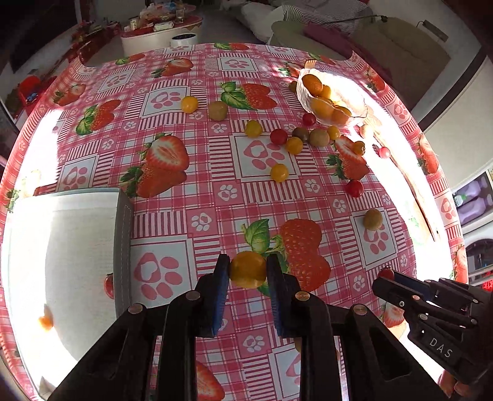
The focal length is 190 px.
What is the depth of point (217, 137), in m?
0.21
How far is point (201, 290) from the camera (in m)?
0.08
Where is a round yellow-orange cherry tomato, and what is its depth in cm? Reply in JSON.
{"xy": [247, 267], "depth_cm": 10.6}
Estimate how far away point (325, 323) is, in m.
0.06
